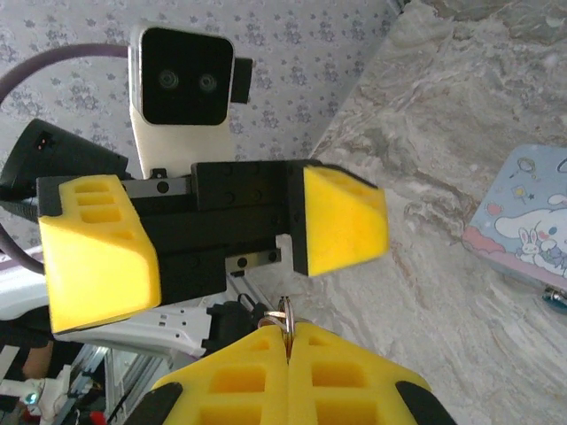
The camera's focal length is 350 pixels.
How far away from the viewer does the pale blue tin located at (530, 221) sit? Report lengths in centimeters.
33 cm
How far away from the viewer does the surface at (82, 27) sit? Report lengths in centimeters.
56 cm
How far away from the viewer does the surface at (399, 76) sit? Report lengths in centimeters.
67 cm
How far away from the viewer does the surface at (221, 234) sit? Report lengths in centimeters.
16 cm
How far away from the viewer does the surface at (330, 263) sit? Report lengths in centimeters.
15 cm
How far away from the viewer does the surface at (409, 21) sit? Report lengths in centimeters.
72 cm
